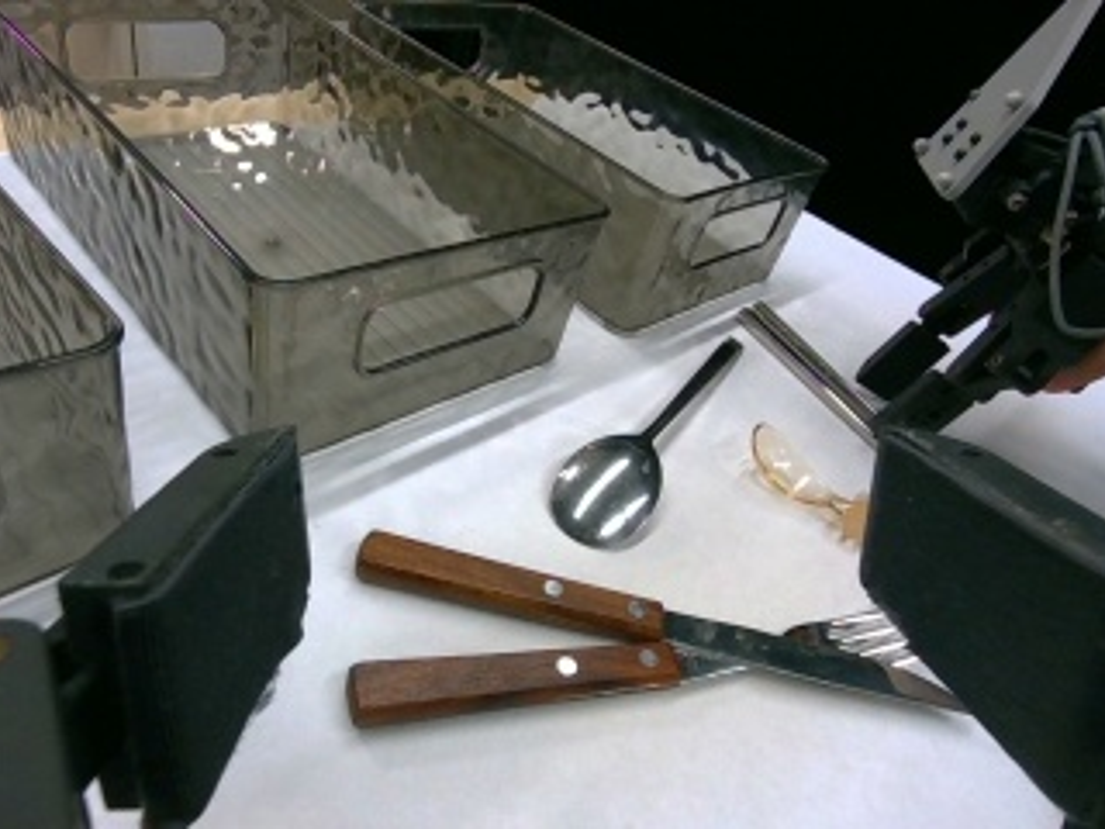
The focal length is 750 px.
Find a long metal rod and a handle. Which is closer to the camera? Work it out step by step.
Long metal rod: pixel (757, 319), depth ~ 41.0 cm
Handle: pixel (398, 689), depth ~ 20.0 cm
Depths: 20.0 < 41.0
Answer: handle
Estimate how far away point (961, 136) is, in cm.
29.6
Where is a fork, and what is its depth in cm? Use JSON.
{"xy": [861, 630], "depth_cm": 26.6}
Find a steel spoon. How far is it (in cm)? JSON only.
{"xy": [606, 481], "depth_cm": 27.9}
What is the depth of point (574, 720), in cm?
21.6
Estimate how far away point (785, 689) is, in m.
0.241
